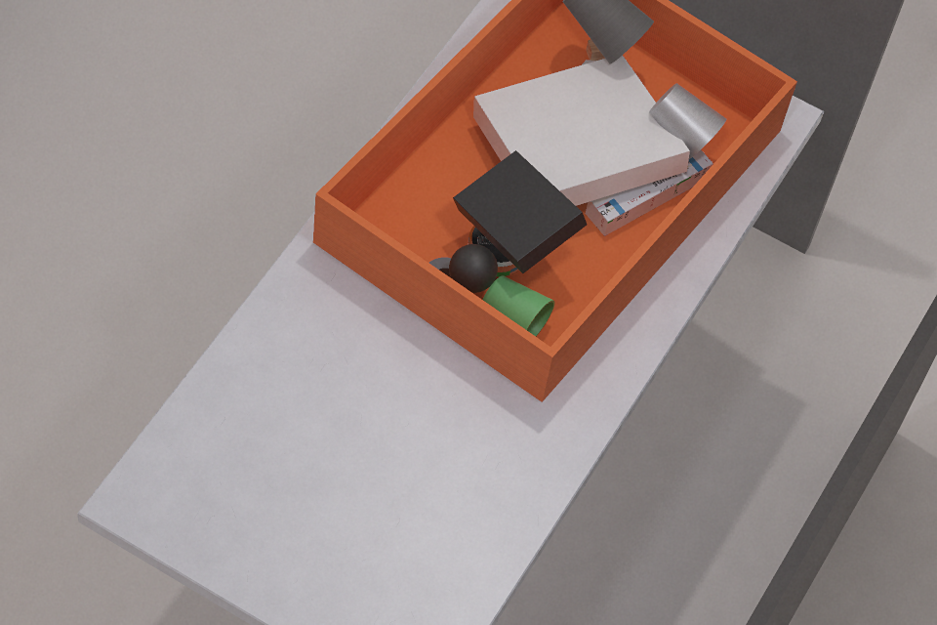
Between the ball located at (473, 268) and the cup located at (687, 118), how far is it?

0.40 m

How far off is the spot at (572, 228) from whoever took this picture?

3.12 m

Checking: how far is the cup located at (687, 118) from my camera right now?

3.26 m

Find the distance between the spot at (483, 78) and the camera.

3.41 m

Checking: how far is the spot at (921, 581) from my camera right now?

3.84 m

distance from camera to the box located at (583, 130)?

3.28 m

Estimate depth: the ball located at (473, 268).

3.12 m

